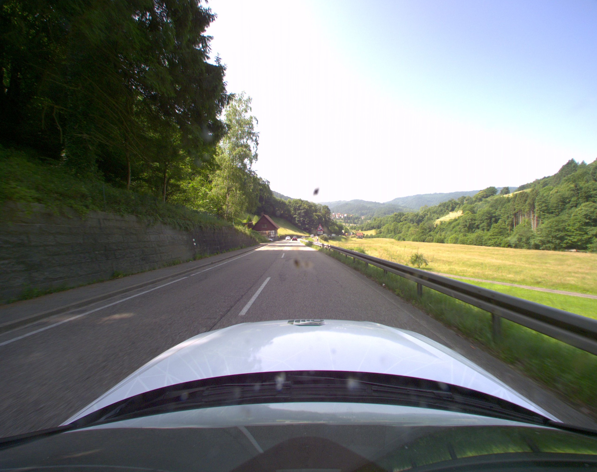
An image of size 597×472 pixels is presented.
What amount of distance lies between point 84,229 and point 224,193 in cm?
2944

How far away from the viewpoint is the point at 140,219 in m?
9.85

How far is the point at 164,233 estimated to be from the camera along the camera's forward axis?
11521 mm

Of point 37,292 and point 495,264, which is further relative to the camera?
point 495,264

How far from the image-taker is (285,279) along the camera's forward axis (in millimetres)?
7685

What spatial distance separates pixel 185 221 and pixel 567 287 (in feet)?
212

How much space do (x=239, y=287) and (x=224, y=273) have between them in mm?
3100

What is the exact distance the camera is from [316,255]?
681 inches

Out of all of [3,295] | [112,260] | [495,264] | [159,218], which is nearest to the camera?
[3,295]

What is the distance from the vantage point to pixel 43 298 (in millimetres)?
5405

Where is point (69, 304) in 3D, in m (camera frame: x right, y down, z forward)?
(-5.19, 1.53, 4.97)

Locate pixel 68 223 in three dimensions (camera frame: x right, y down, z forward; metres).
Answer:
(-7.10, -0.34, 6.76)

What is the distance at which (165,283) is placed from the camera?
741cm

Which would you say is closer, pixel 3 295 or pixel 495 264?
pixel 3 295

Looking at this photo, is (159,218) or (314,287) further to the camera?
(159,218)

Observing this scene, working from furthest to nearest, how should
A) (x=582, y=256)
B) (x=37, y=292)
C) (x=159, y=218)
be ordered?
(x=582, y=256) > (x=159, y=218) > (x=37, y=292)

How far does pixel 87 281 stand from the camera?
22.4ft

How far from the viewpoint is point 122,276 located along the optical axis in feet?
26.5

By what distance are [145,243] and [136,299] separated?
522 centimetres

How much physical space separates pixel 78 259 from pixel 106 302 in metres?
2.73

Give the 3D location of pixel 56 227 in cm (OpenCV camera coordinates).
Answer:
(-706, -21, 639)

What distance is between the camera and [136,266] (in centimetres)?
902

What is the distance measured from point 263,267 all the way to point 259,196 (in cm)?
2952
